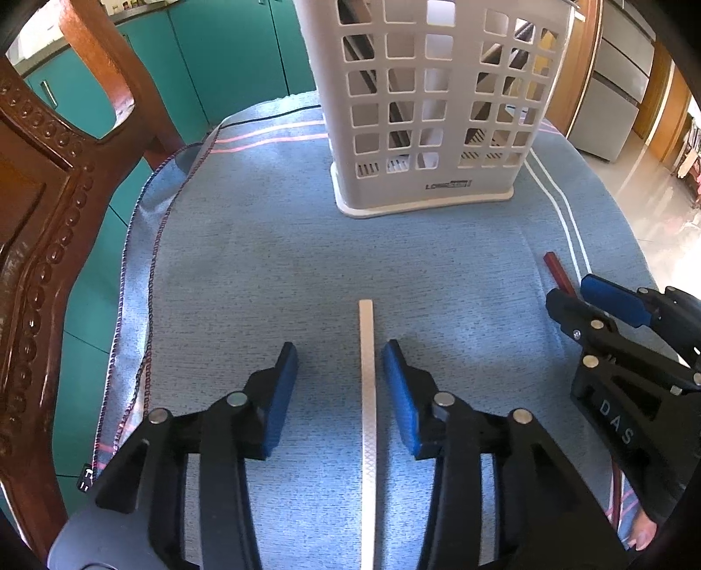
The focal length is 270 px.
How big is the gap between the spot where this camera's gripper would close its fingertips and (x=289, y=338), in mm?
25

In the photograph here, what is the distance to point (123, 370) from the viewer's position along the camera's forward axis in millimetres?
127

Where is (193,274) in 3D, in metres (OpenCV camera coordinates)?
(-0.088, -0.005, 0.147)

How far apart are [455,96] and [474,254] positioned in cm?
8.9

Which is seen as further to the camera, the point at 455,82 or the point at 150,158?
the point at 150,158

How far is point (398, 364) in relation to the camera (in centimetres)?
10.0

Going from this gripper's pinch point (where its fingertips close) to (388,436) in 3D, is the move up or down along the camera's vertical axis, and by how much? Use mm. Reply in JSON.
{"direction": "down", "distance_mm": 35}

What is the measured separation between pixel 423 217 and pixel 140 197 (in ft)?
0.75

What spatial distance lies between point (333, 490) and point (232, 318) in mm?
101

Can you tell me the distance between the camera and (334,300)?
5.51 inches

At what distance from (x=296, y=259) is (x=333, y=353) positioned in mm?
59

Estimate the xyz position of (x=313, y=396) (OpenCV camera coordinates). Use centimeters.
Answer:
(-1.2, 5.3, 11.8)

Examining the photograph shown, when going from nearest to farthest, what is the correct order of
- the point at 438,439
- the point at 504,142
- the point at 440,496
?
the point at 440,496 < the point at 438,439 < the point at 504,142

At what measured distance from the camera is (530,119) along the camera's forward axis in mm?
104

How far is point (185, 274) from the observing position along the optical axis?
0.15 m

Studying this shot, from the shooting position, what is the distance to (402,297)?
0.451ft

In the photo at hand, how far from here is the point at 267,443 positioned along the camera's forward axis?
0.07 metres

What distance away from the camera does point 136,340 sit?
138 mm

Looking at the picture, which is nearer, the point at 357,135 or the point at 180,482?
the point at 180,482

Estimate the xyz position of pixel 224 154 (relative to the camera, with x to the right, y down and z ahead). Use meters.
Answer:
(-0.098, -0.110, 0.199)

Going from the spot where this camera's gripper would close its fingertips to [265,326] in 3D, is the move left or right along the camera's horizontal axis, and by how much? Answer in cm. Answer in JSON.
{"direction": "left", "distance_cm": 3.7}

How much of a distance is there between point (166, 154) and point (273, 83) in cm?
103.0

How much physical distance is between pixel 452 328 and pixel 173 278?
16.2 centimetres

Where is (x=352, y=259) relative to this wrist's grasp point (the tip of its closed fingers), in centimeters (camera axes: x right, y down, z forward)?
(0.8, -4.7, 2.1)

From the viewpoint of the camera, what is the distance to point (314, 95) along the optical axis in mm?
213

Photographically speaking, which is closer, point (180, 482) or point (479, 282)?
point (180, 482)

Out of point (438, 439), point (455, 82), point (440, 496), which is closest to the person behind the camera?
point (440, 496)
